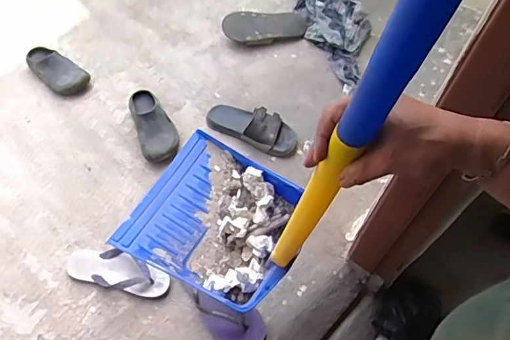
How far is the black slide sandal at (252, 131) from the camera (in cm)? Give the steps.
Opposite edges: (210, 108), (297, 147)
Actual size ~ 26.8 cm
Apparent size = sqrt((297 - 210)**2 + (147 - 108)**2) = 95 px
Focal length ~ 480 px
Distance = focal length * actual size / apparent size = 480 * 26.8 / 95 = 135.4 cm
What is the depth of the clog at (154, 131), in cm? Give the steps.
Opposite edges: (144, 89), (165, 163)
Actual size ~ 21.7 cm
Apparent size = sqrt((165 - 144)**2 + (163 - 89)**2) = 77 px
Distance = focal length * actual size / apparent size = 480 * 21.7 / 77 = 135.3 cm
